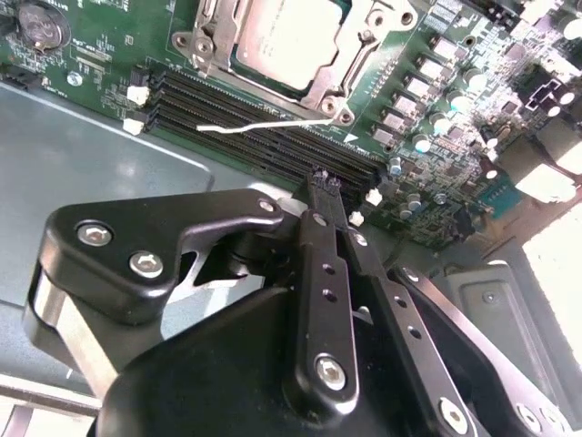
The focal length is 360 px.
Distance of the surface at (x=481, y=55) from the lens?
17.0 cm.
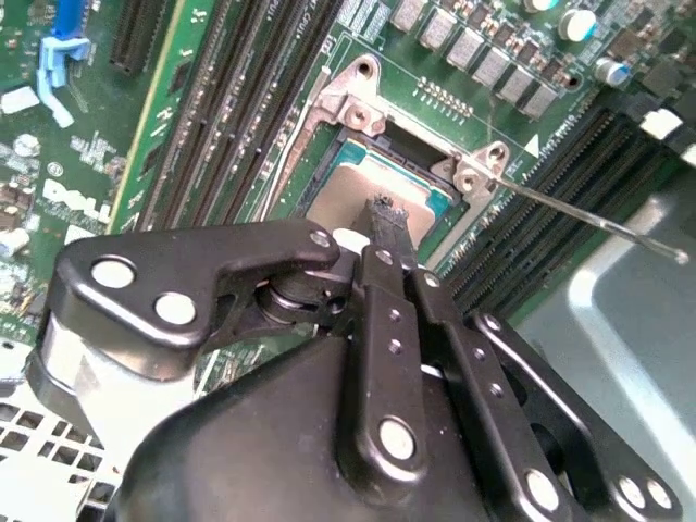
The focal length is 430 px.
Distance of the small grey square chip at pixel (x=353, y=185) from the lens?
15.3 cm.
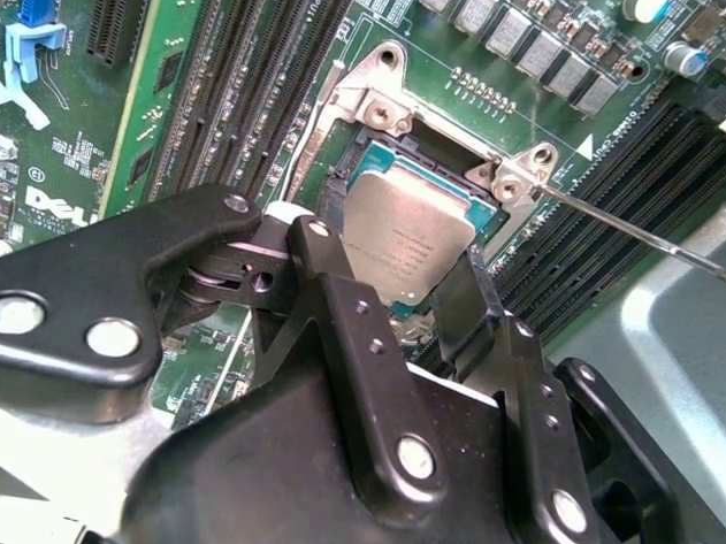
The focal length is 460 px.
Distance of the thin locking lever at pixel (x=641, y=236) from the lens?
10.3 cm.
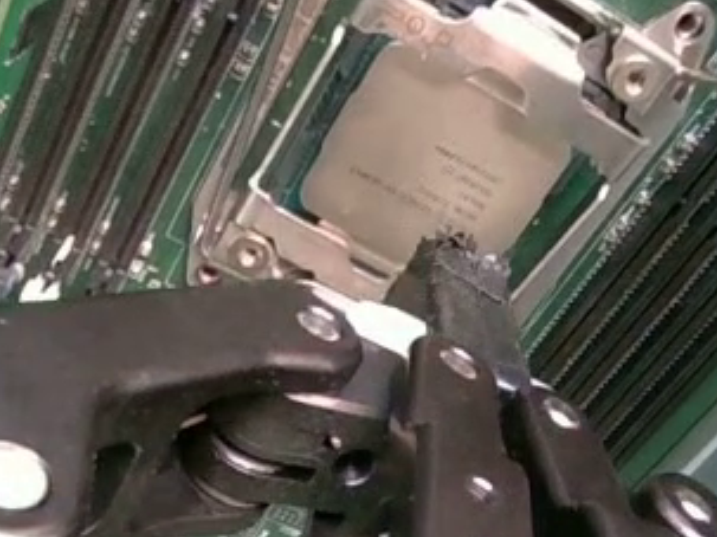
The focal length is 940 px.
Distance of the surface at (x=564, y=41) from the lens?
16.8 cm.
